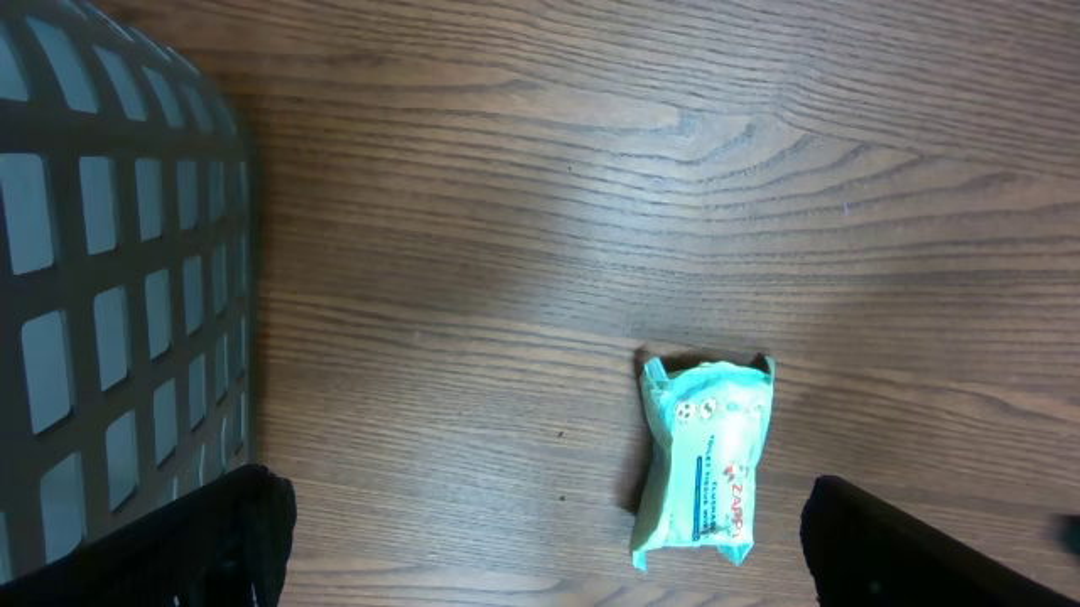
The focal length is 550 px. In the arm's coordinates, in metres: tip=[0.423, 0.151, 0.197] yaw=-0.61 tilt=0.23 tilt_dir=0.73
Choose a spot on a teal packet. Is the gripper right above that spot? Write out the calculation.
Teal packet: pixel (706, 402)
Going straight down, the gripper lands at: (520, 281)
Error right in the image ≈ 0.096 m
Error up in the image ≈ -0.059 m
Image right, in the arm's axes = (cos(yaw), sin(yaw)) = (cos(-0.61), sin(-0.61)) = (0.820, -0.573)
Image up, in the arm's axes = (-sin(yaw), cos(yaw)) = (0.573, 0.820)
Move = error right · image right + error up · image up = 0.096 · (0.820, -0.573) + (-0.059) · (0.573, 0.820) = (0.045, -0.103) m
Target = tip + move = (0.423, 0.151) + (0.045, -0.103) = (0.468, 0.048) m
Distance to move = √(0.045² + (-0.103)²) = 0.112 m
Lined up (within 0.02 m)? 0.112 ≥ 0.02, so no
